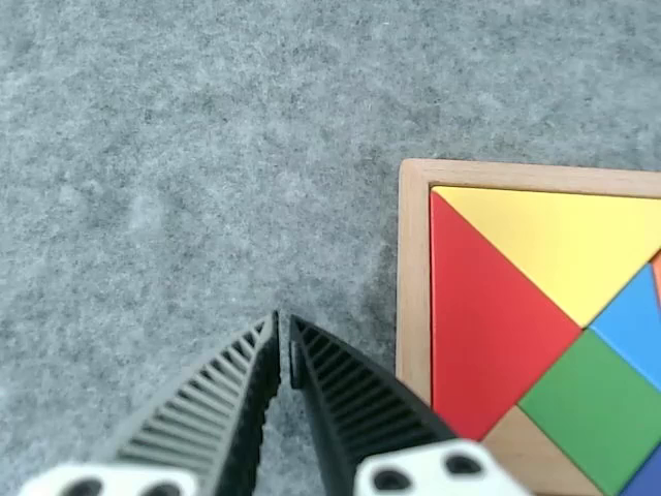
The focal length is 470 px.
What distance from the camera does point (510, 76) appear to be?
18.6 centimetres

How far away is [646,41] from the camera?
0.190 metres

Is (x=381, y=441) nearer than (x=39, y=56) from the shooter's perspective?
Yes

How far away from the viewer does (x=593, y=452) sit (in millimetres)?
138

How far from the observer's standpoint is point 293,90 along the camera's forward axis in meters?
0.186

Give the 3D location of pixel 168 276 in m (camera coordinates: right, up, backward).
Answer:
(-0.056, -0.009, -0.164)

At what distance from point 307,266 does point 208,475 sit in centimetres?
9.5

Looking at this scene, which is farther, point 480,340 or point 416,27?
point 416,27

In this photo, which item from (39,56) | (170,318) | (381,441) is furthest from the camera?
(39,56)

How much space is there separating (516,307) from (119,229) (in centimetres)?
14.0

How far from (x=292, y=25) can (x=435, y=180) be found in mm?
92

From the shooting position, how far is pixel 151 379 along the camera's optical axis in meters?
0.154

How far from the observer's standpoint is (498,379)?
14.5 centimetres

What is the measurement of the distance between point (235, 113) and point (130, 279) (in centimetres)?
7.5

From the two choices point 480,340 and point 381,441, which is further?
point 480,340

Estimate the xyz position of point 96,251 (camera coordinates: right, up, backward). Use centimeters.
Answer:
(-8.3, -0.1, -16.7)

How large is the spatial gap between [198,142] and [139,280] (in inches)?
2.24

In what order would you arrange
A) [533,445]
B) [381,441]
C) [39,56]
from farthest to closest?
[39,56] > [533,445] > [381,441]

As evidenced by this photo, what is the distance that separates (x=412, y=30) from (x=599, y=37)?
0.076 metres

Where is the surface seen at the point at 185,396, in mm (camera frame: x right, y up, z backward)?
(-29, -30, -95)

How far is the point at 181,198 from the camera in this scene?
17.3cm

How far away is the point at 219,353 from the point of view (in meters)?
0.108

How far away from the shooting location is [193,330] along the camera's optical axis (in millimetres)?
158
